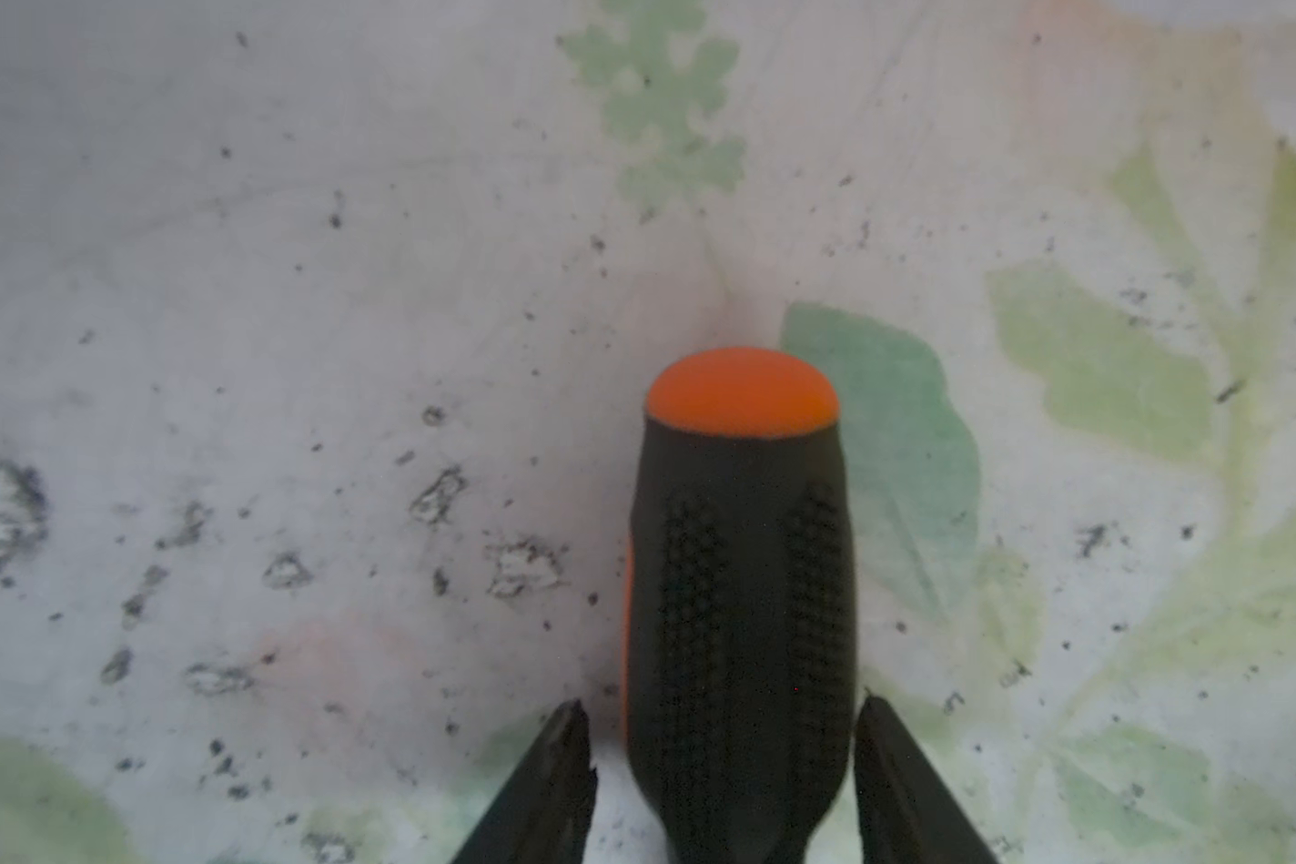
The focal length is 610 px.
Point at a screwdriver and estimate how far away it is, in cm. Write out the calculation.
Position in the image: (738, 543)
Edge pixels: (625, 651), (855, 651)
Apparent span = 855 - 625 = 230 px
Physical span: about 2.8 cm
Distance from the camera = focal length * physical span / apparent span = 610 * 2.8 / 230 = 7.4 cm
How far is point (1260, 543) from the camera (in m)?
0.105
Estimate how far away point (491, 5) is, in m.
0.078
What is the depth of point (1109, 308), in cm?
9.4
